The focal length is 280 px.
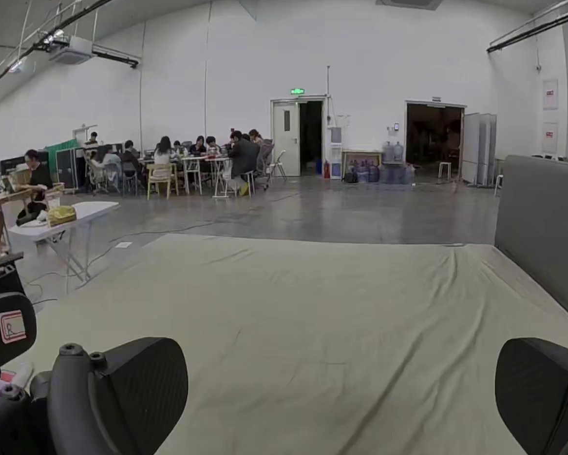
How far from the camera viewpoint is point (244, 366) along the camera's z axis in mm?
672

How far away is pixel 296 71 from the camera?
6.37m

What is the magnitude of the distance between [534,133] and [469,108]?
86.58 inches

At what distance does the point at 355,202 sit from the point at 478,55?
555.1cm

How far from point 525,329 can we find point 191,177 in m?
6.36

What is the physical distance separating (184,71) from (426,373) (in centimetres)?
870.5

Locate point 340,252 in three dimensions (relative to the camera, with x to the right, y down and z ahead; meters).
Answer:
(0.278, 0.125, 1.346)

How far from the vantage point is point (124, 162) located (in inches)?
214.78

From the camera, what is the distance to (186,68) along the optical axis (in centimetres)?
694.3

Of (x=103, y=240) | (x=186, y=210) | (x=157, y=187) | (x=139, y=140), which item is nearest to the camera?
(x=103, y=240)

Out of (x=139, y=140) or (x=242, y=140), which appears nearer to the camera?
(x=242, y=140)

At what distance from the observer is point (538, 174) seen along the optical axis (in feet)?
2.58

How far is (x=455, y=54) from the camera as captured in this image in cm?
522.4

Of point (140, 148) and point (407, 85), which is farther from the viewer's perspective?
point (140, 148)

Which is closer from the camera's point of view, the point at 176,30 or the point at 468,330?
the point at 468,330

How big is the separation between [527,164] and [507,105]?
7.14 m

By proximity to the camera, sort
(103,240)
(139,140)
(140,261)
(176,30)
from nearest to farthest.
1. (140,261)
2. (103,240)
3. (176,30)
4. (139,140)

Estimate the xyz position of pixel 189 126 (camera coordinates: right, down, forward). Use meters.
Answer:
(-2.831, -2.827, 7.443)

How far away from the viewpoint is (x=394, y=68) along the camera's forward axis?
5778 mm

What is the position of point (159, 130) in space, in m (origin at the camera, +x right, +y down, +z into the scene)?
(-3.910, -2.809, 7.700)

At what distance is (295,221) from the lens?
145.67 inches

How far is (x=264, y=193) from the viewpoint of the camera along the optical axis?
5435 millimetres

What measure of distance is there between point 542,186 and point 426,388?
92.3 centimetres
